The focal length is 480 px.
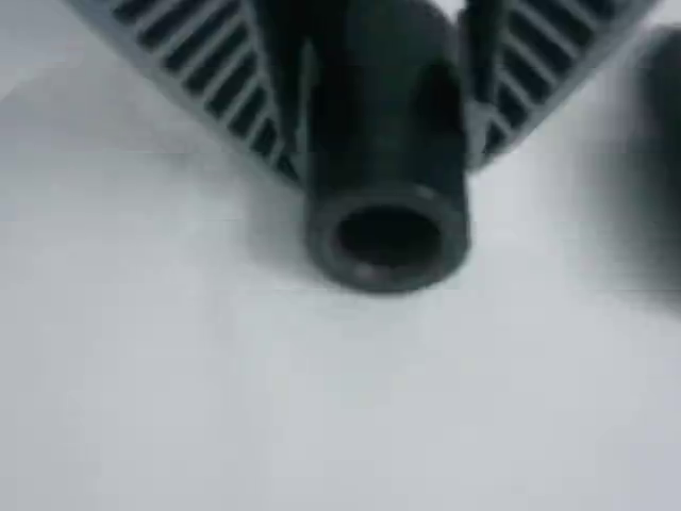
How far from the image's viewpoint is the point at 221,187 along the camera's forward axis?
0.422 ft

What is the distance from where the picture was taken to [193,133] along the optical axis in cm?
12.1

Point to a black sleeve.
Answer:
[388, 228]
